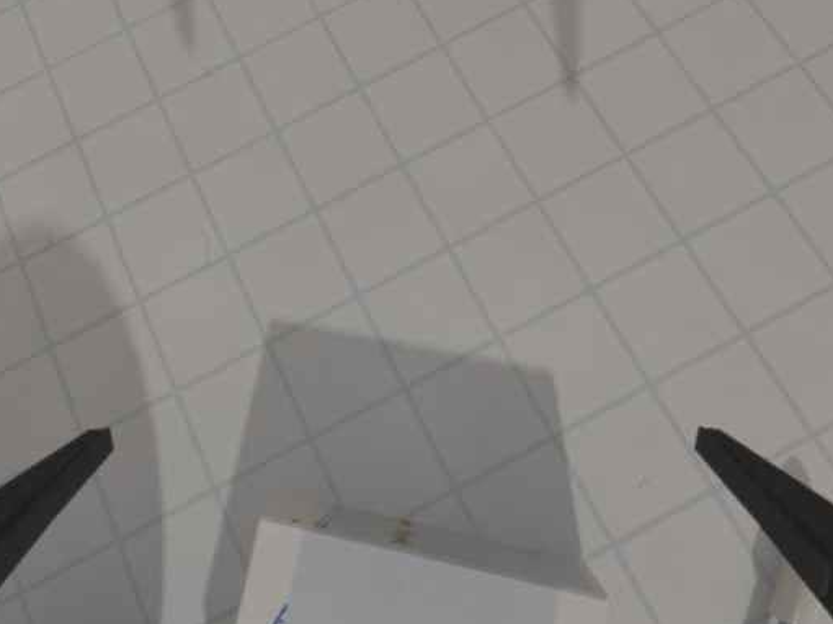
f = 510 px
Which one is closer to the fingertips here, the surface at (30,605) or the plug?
The plug.
